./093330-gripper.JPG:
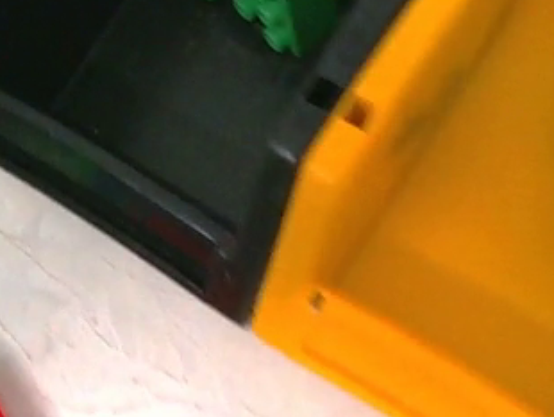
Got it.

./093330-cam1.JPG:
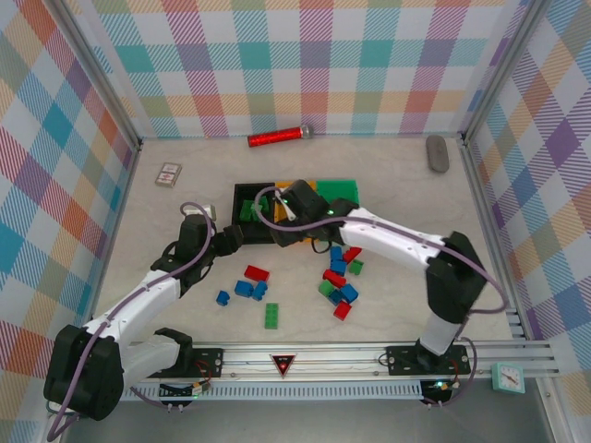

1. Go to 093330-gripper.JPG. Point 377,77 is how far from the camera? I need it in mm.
160 mm
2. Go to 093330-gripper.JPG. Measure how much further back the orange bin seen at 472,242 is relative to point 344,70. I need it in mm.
60 mm
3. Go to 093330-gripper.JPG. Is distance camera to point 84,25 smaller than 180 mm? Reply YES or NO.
NO
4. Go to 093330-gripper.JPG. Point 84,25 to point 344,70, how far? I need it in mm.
125 mm
